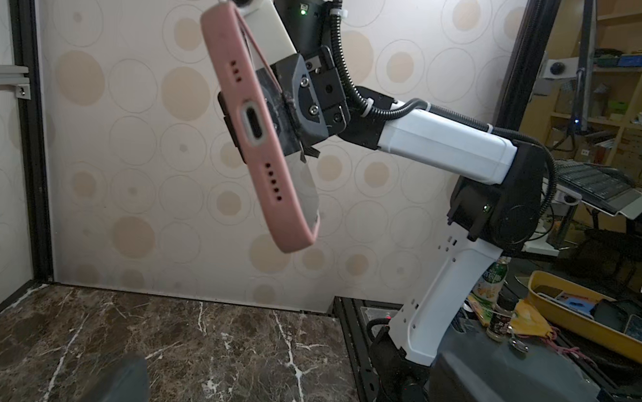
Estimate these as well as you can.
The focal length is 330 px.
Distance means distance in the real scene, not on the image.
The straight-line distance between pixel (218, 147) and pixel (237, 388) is 44.8 cm.
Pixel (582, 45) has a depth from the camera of 56.9 cm.
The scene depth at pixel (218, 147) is 71.3 cm.
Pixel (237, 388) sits 57.0 cm from the camera.
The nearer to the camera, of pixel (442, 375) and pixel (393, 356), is pixel (442, 375).
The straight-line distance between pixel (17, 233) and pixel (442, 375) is 89.8 cm.
